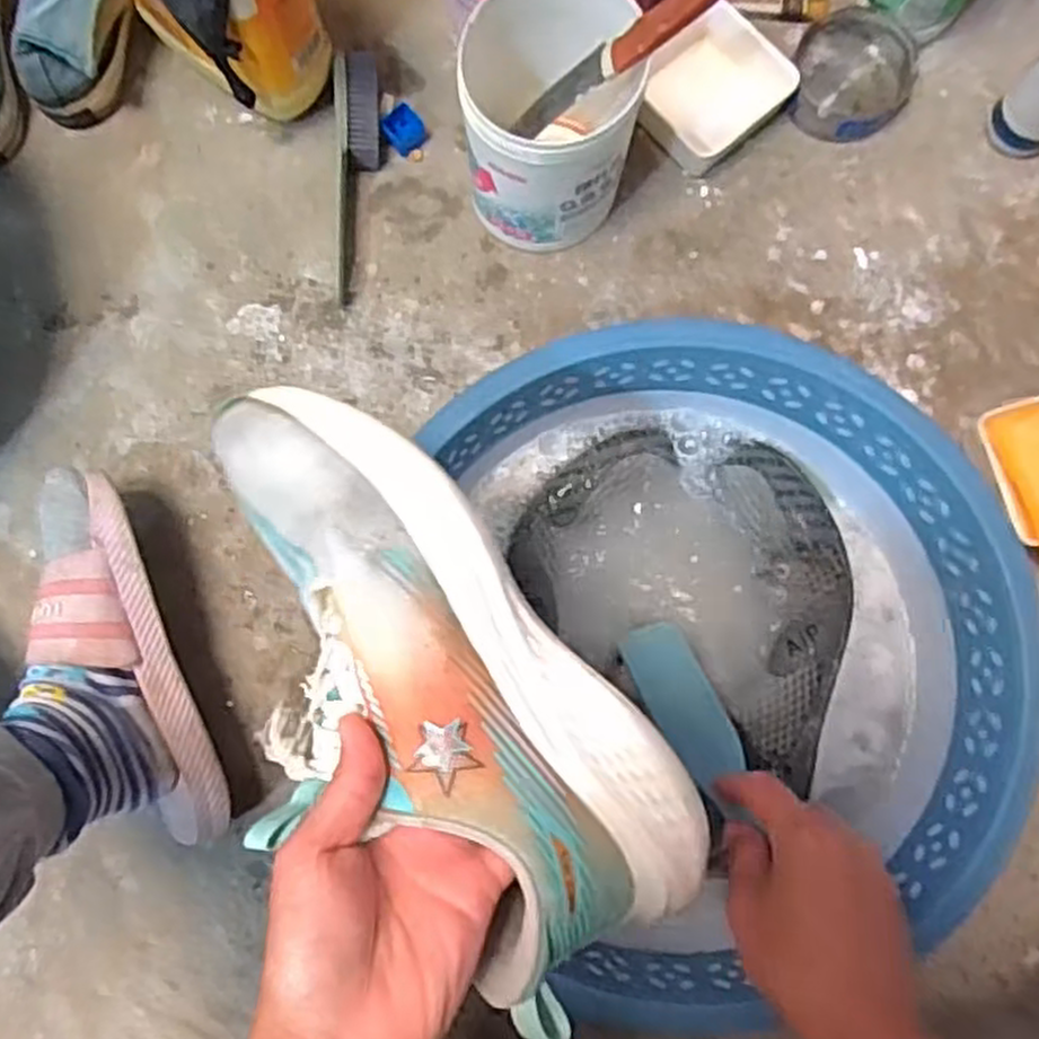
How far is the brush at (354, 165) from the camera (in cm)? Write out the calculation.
Edges: (345, 51), (350, 305)
Actual size parallel to the image plane ~ 17.8 cm
Apparent size = sqrt((350 - 345)**2 + (305 - 51)**2) = 254 px
Focal length ~ 870 px
Depth = focal length * actual size / apparent size = 870 * 17.8 / 254 = 61.0 cm
